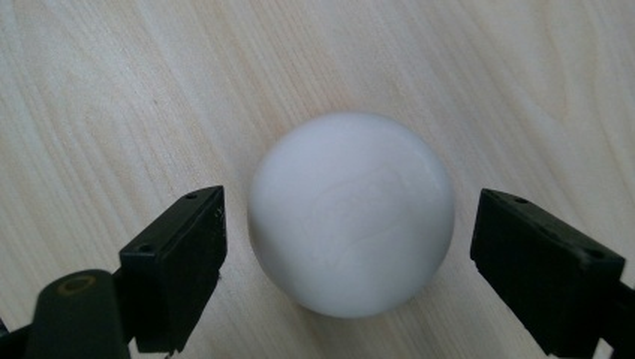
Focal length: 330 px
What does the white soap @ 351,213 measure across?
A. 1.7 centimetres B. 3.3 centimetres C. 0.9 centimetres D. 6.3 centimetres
D
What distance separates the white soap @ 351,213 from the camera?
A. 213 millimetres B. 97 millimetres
B
